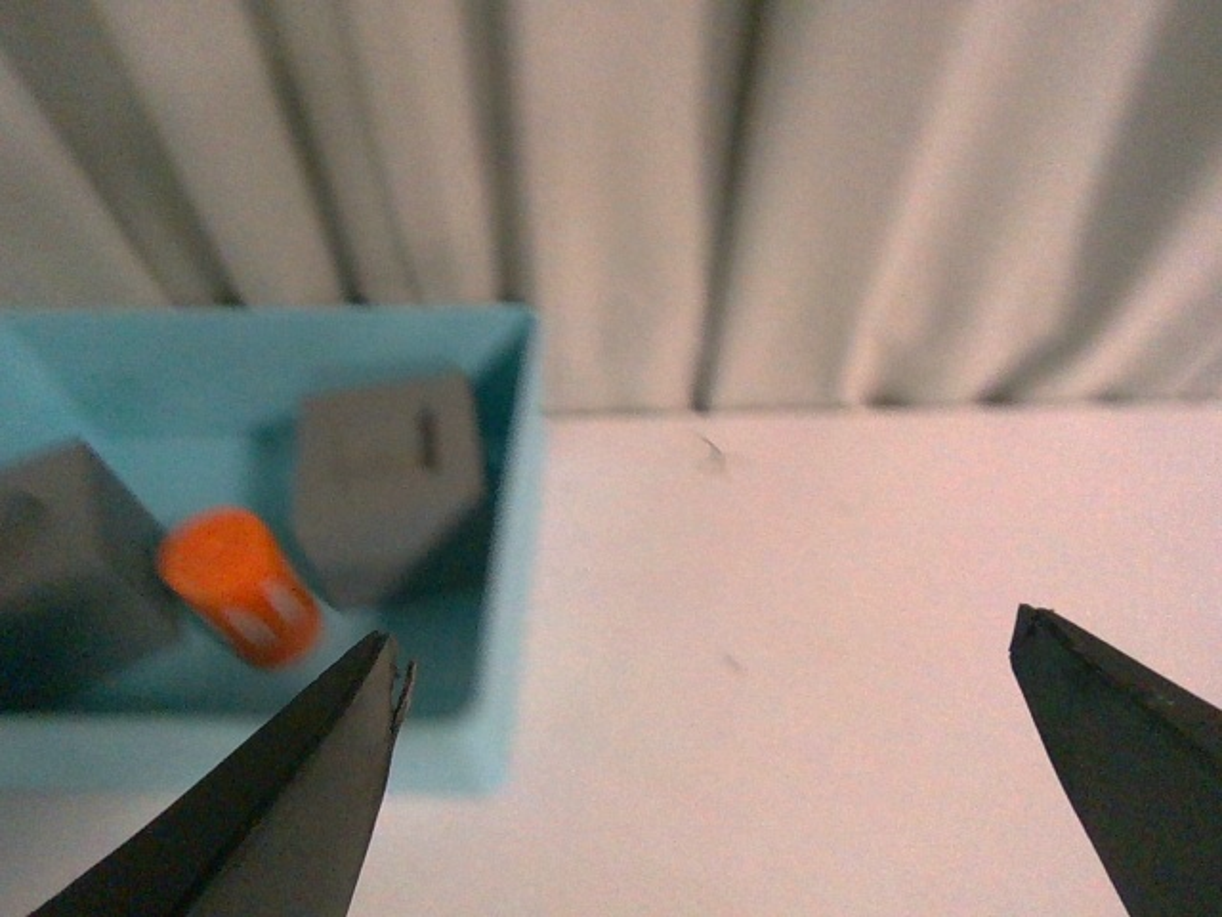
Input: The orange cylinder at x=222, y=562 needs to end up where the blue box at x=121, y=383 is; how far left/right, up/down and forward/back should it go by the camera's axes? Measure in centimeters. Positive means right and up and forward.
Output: (-12.1, 9.3, 11.5)
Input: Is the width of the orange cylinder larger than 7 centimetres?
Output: No
